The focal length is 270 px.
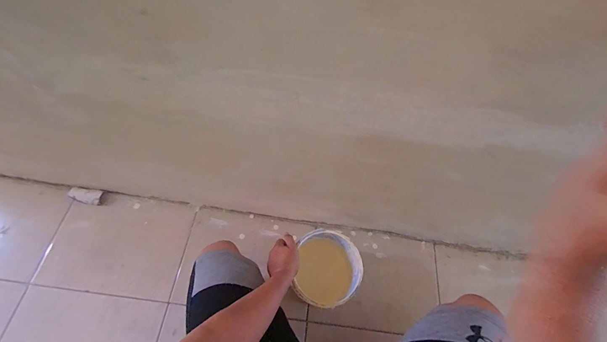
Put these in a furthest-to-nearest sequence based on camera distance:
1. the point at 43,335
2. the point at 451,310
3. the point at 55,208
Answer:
the point at 55,208 → the point at 43,335 → the point at 451,310

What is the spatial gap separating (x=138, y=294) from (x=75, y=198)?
15.21 inches

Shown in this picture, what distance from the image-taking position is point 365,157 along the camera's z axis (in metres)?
0.473

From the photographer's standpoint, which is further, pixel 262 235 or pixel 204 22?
pixel 262 235

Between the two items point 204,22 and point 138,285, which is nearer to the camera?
point 204,22

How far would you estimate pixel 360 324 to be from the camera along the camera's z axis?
787 millimetres

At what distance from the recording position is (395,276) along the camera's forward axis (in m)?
0.851

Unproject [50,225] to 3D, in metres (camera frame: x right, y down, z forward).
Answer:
(-0.827, 0.178, 0.886)

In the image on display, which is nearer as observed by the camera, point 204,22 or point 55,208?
point 204,22

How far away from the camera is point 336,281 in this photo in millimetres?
833

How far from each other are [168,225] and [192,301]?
0.377 metres

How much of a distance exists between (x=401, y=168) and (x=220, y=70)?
1.154 ft

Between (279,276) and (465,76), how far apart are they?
505mm

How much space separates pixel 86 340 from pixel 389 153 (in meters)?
0.992

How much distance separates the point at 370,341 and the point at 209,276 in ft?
1.603

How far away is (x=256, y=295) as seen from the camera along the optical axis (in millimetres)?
534

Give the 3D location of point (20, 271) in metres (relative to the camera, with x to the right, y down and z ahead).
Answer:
(-0.894, 0.317, 0.858)

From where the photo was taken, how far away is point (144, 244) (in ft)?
2.889

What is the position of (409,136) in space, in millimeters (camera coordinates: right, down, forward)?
(159, -51, 407)

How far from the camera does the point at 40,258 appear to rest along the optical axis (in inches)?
33.95

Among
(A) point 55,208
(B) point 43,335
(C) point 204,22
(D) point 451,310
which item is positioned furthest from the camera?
(A) point 55,208

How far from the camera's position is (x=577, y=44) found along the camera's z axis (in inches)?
9.66

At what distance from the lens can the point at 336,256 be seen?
2.779ft
